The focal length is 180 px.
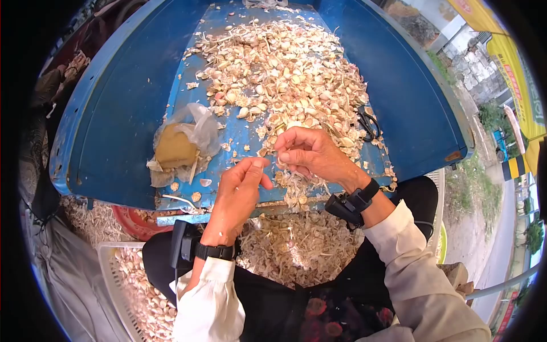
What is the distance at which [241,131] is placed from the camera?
1.240ft

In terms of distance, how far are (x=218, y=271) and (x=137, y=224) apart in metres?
0.582

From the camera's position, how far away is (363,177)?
9.95 inches

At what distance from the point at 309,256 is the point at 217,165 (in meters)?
0.336

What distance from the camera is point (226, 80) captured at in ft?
1.264

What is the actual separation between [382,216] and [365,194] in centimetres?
4.9

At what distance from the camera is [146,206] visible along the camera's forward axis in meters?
0.261

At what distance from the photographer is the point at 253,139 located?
0.378m

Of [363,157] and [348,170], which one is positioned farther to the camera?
[363,157]

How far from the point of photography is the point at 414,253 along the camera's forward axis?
21.4cm

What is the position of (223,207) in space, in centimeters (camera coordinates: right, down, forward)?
(-7.8, 3.5, 20.9)

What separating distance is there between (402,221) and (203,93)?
0.535 meters

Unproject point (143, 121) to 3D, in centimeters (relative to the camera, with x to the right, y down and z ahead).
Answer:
(-29.4, -12.3, 26.1)

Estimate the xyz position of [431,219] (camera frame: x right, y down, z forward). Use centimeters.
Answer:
(36.2, 9.5, 31.1)

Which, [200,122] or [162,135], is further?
[162,135]

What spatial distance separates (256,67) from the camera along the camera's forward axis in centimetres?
43.8

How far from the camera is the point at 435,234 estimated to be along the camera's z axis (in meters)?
0.559

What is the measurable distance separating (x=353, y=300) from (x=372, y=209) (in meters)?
0.225

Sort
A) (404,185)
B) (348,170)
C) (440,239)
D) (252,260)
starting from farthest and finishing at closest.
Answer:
1. (440,239)
2. (252,260)
3. (404,185)
4. (348,170)

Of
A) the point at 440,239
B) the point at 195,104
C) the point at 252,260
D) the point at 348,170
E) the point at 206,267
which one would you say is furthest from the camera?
the point at 440,239

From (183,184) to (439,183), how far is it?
40.73 inches

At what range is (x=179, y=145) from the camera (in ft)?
0.945

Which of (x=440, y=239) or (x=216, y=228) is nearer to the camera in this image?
(x=216, y=228)
